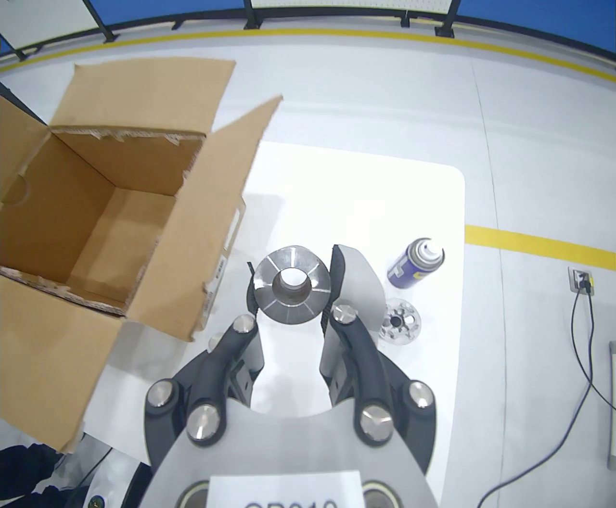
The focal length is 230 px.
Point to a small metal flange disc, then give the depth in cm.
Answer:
[399,322], 29.9 cm

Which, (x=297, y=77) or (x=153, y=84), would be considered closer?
(x=153, y=84)

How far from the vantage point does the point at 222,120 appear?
146.5 cm

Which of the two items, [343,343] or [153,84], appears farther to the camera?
[153,84]

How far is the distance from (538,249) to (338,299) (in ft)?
4.50

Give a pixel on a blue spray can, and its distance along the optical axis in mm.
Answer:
[415,264], 279 mm

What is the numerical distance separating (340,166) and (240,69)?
1788mm

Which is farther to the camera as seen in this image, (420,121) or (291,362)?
(420,121)

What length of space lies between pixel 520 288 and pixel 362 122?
3.796 feet

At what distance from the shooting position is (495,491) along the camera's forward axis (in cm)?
67.3

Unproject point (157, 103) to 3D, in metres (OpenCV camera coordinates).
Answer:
(-0.195, -0.209, 0.308)

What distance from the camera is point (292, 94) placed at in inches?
58.95

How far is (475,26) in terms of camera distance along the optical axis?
1566 mm

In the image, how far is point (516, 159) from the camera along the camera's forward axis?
3.812 ft

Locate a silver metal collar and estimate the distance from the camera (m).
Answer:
(292, 270), 0.111 m

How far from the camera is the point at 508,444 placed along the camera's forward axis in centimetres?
72.1

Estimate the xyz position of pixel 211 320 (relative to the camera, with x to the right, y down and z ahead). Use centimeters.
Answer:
(-14.2, 10.7, 37.6)

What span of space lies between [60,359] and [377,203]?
0.45 metres

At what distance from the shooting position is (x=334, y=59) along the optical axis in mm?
1599

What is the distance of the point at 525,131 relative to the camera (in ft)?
4.02

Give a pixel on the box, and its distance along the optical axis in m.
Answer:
[96,217], 0.455 m
